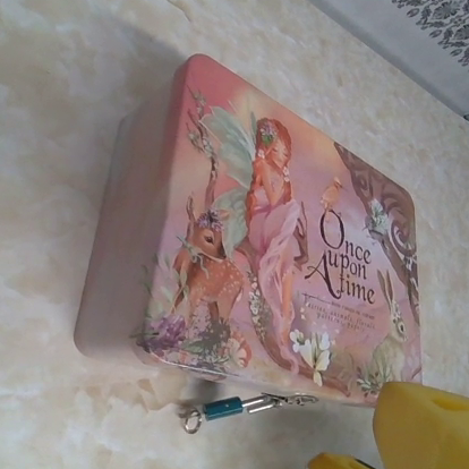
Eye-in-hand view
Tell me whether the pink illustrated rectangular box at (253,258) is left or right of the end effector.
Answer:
Right
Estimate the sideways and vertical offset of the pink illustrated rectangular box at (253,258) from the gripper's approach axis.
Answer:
Right by 4.4 centimeters; down by 4.8 centimeters
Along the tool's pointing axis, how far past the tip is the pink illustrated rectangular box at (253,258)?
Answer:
15.4 centimeters
